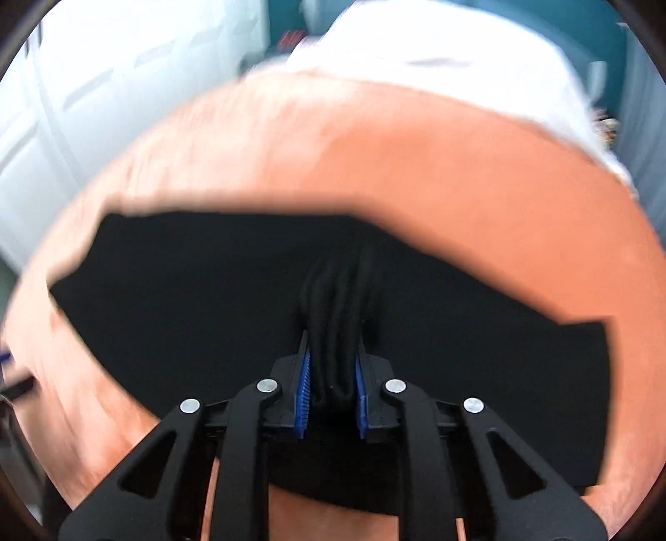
proximity winner the spot at 214,114 vs the spot at 428,277 = The spot at 428,277
spatial distance the spot at 182,305 to the spot at 236,308 = 2 inches
nearer to lens (the spot at 182,305 / the spot at 253,242) = The spot at 182,305
the spot at 236,308 depth (from camera) = 7 inches
the spot at 448,286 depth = 8 inches
